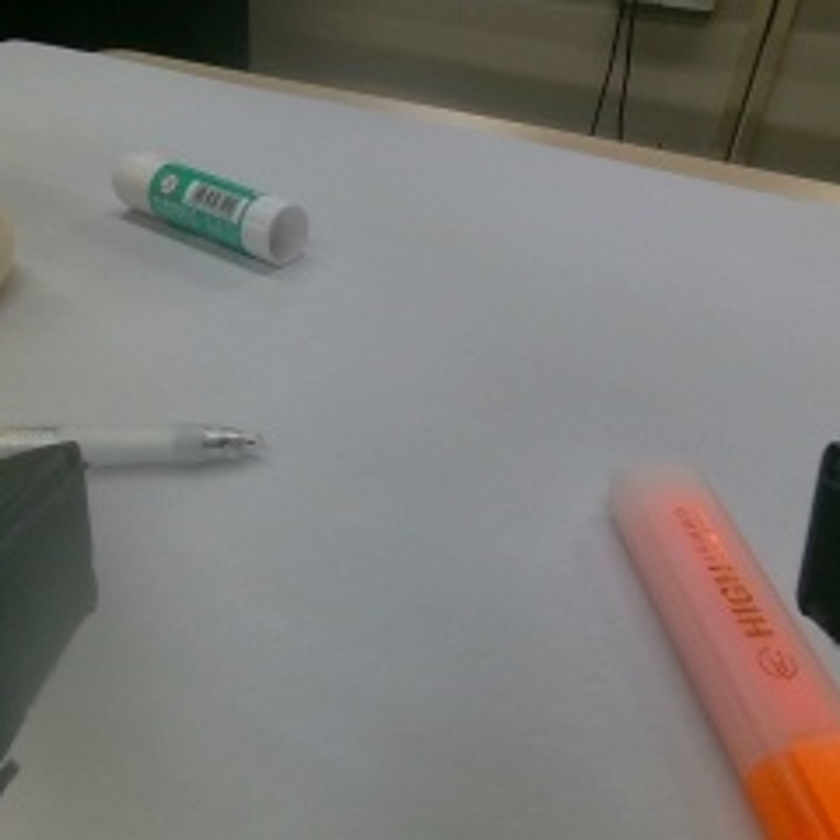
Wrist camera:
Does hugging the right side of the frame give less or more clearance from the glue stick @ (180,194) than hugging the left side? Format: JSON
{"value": "more"}
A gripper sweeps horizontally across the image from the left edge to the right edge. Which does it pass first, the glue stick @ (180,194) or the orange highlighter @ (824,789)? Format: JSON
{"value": "the glue stick"}
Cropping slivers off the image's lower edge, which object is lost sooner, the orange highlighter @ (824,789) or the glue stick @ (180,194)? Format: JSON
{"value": "the orange highlighter"}
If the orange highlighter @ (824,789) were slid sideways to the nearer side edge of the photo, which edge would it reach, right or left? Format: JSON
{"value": "right"}
